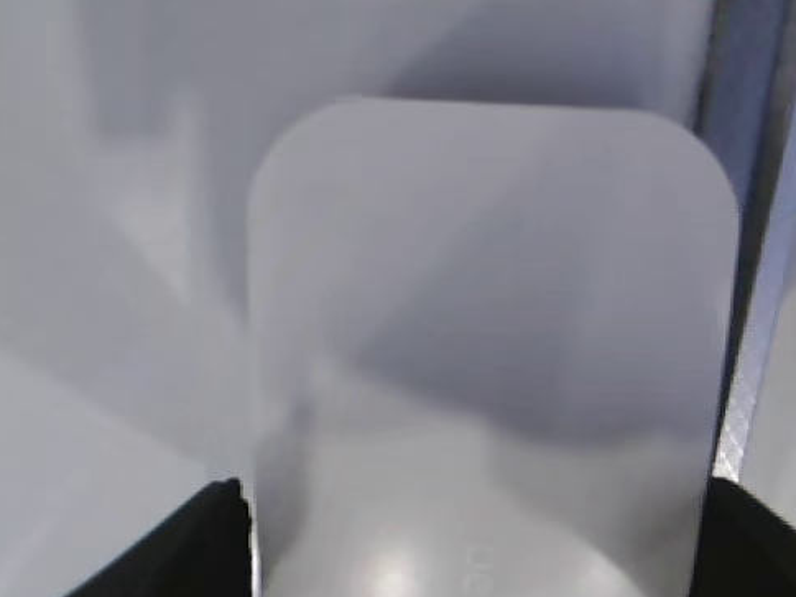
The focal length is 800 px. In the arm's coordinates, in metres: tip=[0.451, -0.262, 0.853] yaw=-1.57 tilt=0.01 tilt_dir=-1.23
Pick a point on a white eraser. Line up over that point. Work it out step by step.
White eraser: at (484, 372)
Where the gripper would land: (463, 528)
Gap right in the image ≈ 0.003 m
Gap up in the image ≈ 0.029 m
Image right, in the arm's axes = (cos(yaw), sin(yaw)) = (cos(-1.57), sin(-1.57)) = (0.001, -1.000)
Image up, in the arm's axes = (-sin(yaw), cos(yaw)) = (1.000, 0.001)
Move = gap right × image right + gap up × image up = 0.003 × (0.001, -1.000) + 0.029 × (1.000, 0.001) = (0.029, -0.003) m
New position = tip + move = (0.451, -0.262) + (0.029, -0.003) = (0.480, -0.265) m
Distance to move = √(0.029² + (-0.003)²) = 0.029 m
Lined up already (within 0.02 m)? 0.029 ≥ 0.02, so no
